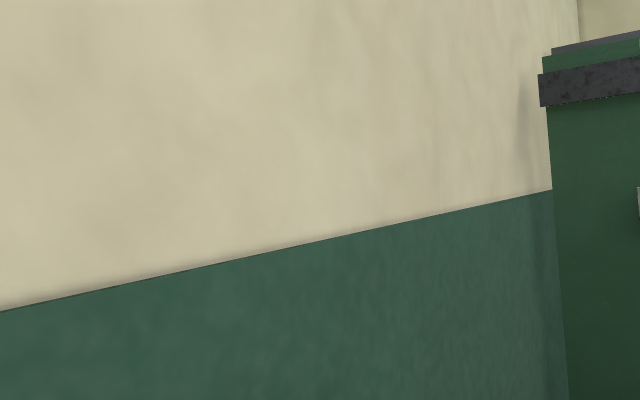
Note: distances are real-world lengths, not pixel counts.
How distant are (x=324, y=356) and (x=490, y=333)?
1.177 metres

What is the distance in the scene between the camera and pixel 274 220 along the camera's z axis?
1234 millimetres

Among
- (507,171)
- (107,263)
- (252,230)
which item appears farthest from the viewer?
(507,171)

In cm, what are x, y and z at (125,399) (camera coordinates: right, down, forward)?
(-31.2, 32.0, 88.1)

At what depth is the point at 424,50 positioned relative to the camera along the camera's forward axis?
1949mm

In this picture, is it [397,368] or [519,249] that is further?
[519,249]

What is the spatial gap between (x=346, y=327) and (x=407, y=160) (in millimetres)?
632

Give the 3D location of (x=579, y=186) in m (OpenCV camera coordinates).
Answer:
(1.346, -0.070, 2.853)

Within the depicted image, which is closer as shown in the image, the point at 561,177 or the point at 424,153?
the point at 424,153

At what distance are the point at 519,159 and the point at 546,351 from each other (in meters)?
1.041

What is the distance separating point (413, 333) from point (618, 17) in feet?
12.082

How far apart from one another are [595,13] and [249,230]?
4179 millimetres

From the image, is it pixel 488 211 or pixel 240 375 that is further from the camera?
pixel 488 211

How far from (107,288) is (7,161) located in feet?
0.796

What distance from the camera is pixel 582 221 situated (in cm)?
285.7

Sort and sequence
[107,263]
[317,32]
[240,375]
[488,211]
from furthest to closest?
[488,211]
[317,32]
[240,375]
[107,263]

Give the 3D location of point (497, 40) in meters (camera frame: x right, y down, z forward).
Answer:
(0.853, -0.766, 2.643)

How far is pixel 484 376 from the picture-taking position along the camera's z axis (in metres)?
2.175

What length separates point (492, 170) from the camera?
246.7 cm

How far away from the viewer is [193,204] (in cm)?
104.6

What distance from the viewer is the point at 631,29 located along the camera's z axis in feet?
13.678

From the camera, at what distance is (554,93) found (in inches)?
110.96

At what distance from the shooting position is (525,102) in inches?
117.23
